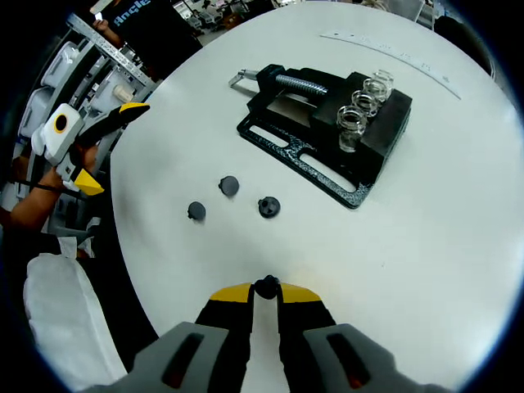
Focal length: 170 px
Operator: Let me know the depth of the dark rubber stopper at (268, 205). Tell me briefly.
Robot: I'd estimate 13.8 cm.
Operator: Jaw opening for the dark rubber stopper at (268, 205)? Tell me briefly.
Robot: 1.7 cm, roughly.
